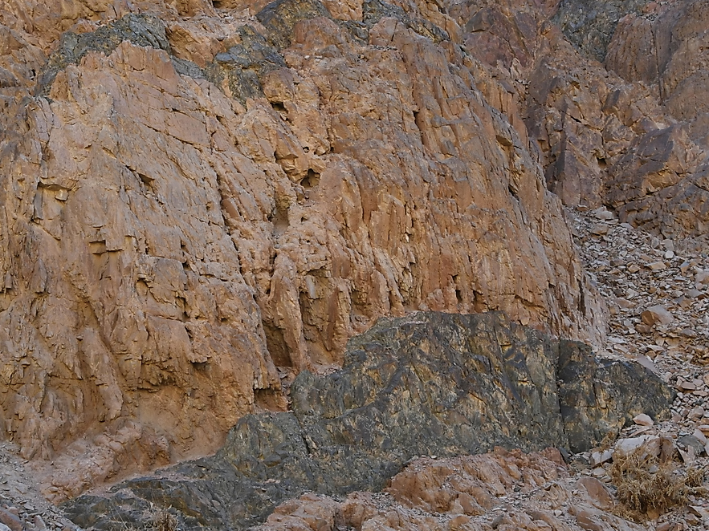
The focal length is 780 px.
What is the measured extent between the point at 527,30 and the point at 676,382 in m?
15.5

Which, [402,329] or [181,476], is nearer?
[181,476]

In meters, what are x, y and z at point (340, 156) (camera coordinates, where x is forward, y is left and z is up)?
(15.96, 0.30, 2.23)

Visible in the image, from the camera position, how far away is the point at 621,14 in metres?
28.9

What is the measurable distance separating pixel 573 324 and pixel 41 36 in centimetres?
1324

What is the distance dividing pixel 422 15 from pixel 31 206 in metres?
12.1

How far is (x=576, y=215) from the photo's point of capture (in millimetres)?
22902

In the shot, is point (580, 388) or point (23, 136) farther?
point (580, 388)

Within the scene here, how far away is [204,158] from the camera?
568 inches

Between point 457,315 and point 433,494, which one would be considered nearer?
point 433,494

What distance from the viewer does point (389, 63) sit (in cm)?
1753

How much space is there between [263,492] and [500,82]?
14879 mm

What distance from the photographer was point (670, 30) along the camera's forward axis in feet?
88.0

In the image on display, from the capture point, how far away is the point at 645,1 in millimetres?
28871

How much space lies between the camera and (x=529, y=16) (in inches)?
1125

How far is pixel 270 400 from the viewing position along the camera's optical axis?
43.7 feet

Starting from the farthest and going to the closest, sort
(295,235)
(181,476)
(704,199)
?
(704,199) → (295,235) → (181,476)

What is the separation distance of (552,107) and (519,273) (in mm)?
10343

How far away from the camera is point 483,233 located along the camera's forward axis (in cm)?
1674

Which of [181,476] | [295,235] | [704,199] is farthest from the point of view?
[704,199]

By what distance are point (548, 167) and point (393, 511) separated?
1482 centimetres

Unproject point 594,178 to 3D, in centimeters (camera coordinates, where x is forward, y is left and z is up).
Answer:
(2369, -724, 263)

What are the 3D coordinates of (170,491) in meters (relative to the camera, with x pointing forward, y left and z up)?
(11.69, 2.73, -3.35)
